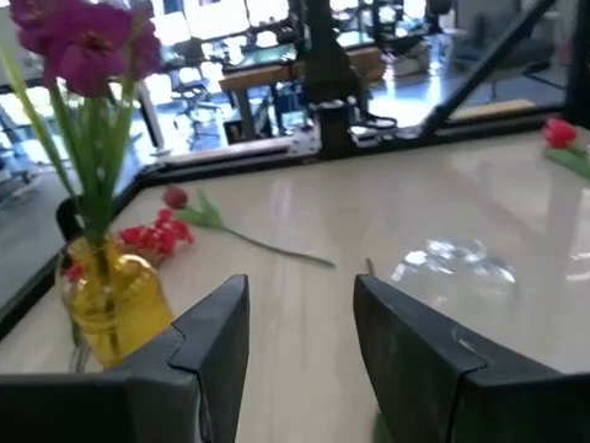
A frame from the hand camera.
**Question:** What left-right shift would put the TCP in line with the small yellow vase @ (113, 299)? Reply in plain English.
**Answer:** The lateral shift required before the jaws line up with the small yellow vase @ (113, 299) is 4.5 inches left.

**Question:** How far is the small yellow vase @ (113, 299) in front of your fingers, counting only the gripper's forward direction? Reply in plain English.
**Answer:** Along where the gripper points, the separation between its tips and the small yellow vase @ (113, 299) is 5.5 inches.

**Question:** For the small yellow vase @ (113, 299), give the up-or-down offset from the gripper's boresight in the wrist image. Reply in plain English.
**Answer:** In the gripper's frame, the small yellow vase @ (113, 299)'s up/down displacement from the approach line is 3.3 inches down.

